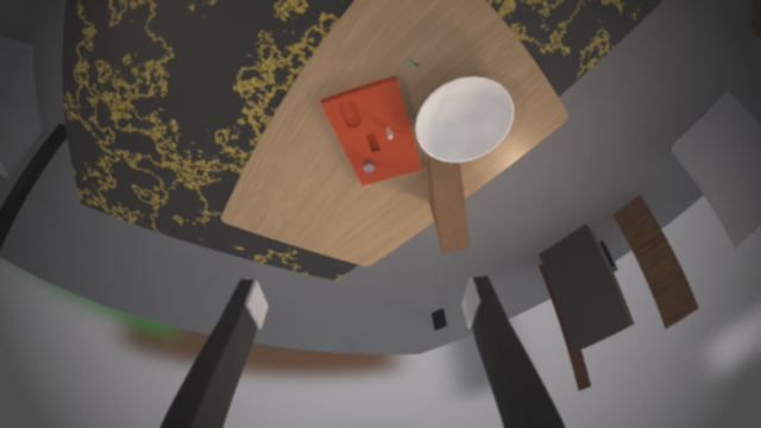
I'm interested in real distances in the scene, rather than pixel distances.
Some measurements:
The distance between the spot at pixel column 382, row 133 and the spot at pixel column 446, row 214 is 183 mm.
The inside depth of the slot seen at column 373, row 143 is 8 mm.
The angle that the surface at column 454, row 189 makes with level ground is 43°.
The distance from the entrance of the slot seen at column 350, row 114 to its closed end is 6 mm.
